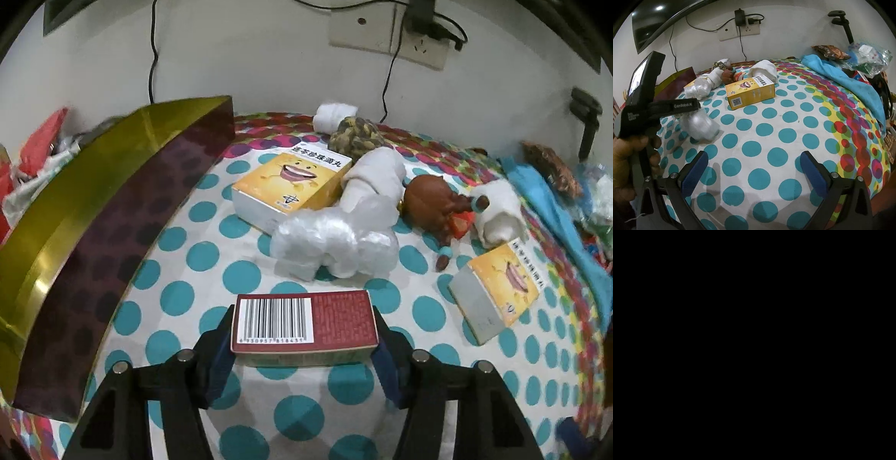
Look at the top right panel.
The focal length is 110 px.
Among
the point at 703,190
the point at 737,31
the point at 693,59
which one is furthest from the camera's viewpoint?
the point at 693,59

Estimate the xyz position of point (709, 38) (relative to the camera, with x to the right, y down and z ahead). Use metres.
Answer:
(-0.195, -0.356, 0.349)

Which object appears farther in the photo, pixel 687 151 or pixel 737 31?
pixel 737 31

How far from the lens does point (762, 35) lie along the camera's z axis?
0.34 meters

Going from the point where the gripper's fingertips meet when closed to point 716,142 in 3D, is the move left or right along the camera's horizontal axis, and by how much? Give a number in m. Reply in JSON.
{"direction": "left", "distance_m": 0.056}

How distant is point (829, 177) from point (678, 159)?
0.629 feet

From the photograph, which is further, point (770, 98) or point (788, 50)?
point (788, 50)

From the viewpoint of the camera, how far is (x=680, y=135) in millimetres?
172

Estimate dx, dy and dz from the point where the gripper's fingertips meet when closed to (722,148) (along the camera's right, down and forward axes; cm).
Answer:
(-4.5, 0.2, 1.3)

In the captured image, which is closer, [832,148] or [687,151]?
[832,148]

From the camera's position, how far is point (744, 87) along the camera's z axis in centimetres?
18.9

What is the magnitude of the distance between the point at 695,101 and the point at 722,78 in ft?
0.44

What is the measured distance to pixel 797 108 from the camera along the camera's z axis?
0.17m

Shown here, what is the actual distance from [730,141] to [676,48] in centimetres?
59.0

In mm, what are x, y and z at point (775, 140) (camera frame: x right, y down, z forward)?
(28, 27, 139)

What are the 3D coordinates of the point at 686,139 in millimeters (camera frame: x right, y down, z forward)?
(-120, 33, 163)

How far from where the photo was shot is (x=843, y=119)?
140 millimetres

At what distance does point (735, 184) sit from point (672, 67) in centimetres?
68.1

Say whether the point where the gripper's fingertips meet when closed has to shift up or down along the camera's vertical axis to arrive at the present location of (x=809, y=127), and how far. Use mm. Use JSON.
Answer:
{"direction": "up", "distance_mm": 25}

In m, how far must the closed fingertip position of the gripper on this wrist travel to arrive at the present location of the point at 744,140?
0.02

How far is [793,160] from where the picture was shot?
116 mm

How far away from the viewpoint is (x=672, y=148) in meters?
0.15

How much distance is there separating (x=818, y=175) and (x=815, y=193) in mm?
42

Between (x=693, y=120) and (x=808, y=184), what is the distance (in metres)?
0.17

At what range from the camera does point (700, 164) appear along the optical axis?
8.9 centimetres

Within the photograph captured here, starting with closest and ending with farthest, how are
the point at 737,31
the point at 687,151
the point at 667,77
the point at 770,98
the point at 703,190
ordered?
the point at 703,190 → the point at 687,151 → the point at 770,98 → the point at 737,31 → the point at 667,77

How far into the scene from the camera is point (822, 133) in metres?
0.13
